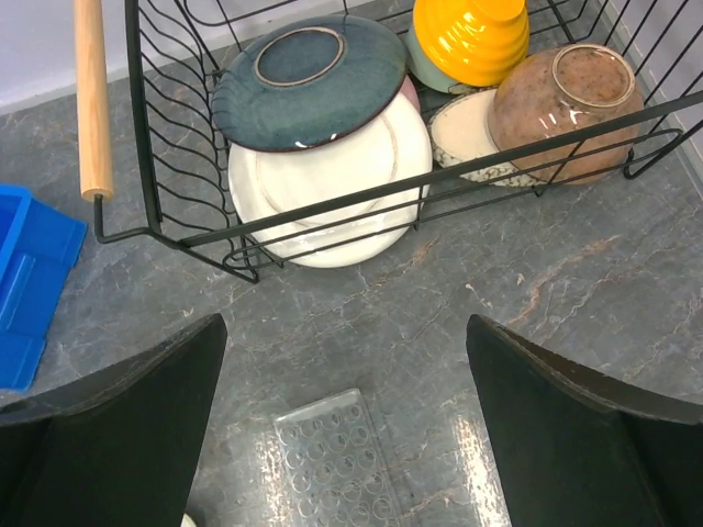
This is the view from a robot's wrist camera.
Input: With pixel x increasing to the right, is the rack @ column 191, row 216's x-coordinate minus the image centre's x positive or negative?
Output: Negative.
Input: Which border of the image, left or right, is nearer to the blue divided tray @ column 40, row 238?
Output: Left.
